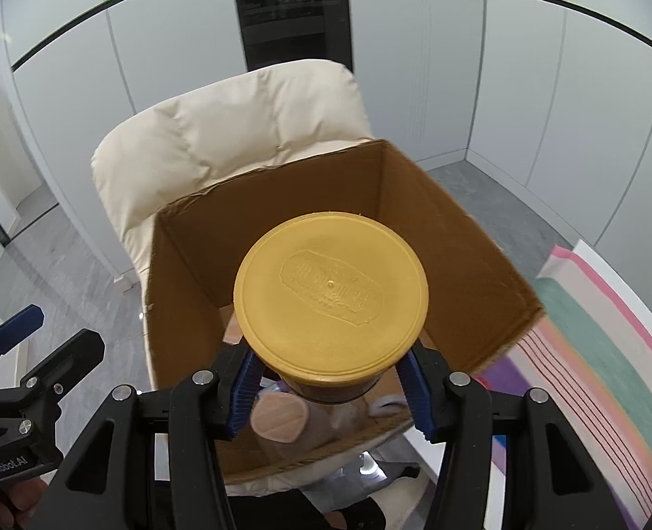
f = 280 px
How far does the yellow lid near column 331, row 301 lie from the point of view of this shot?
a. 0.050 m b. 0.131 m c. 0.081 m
c
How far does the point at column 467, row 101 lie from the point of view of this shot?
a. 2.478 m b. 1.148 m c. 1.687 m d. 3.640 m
b
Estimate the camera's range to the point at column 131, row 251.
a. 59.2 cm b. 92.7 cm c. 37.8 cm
c
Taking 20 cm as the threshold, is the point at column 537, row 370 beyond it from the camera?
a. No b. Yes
b
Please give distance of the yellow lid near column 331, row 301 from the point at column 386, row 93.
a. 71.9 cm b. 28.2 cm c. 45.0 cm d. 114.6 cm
d
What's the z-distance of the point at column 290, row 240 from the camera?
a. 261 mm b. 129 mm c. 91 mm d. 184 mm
c
